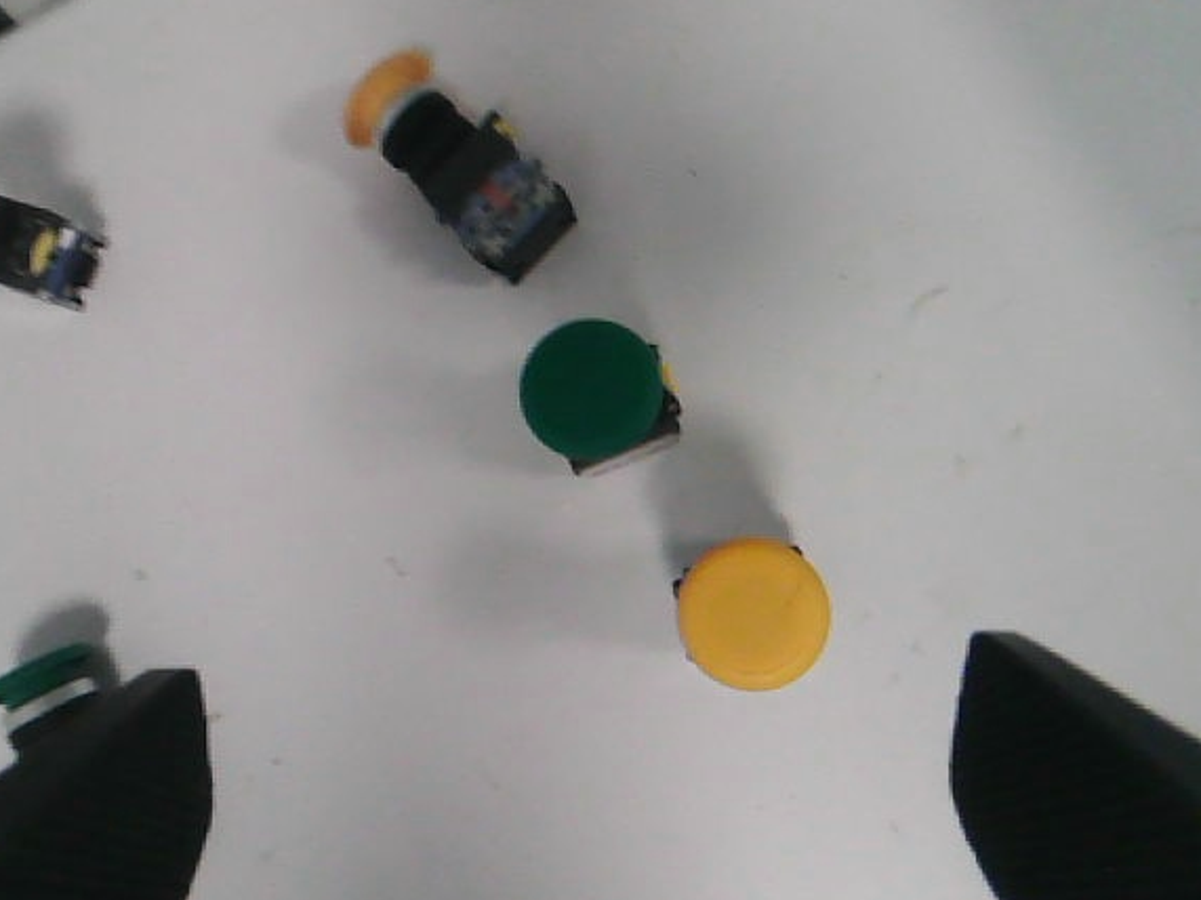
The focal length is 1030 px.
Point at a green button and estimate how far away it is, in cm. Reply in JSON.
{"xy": [596, 394], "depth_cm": 28.0}
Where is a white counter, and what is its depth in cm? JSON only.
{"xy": [1033, 308], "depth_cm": 33.8}
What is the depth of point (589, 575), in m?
0.348
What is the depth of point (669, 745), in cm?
33.7
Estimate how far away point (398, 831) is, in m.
0.346
